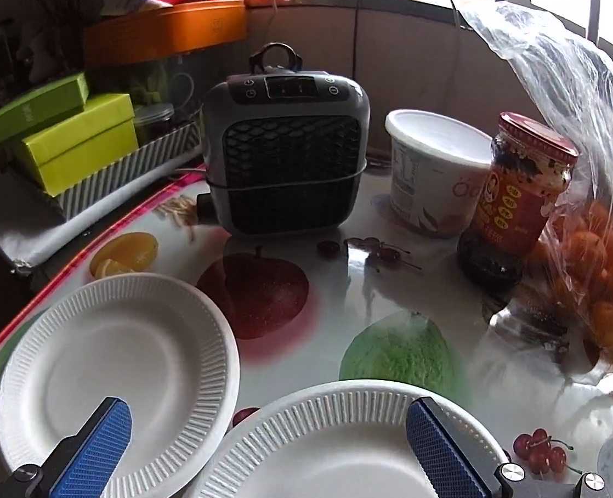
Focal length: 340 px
Does the white tub located at (431, 172) lie beyond 15 centimetres of the camera? Return JSON. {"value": true}
The grey heater located at (286, 150) to the white tub located at (431, 172), how far? Answer in cm. Return JSON. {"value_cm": 12.3}
How far from the camera would you say the grey heater located at (286, 150) is? Answer in cm. Return JSON. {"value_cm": 22.1}
Based on this photo, what's the distance between the red-lidded jar located at (519, 194) and pixel (317, 142)? Answer in cm. Return JSON. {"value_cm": 14.5}
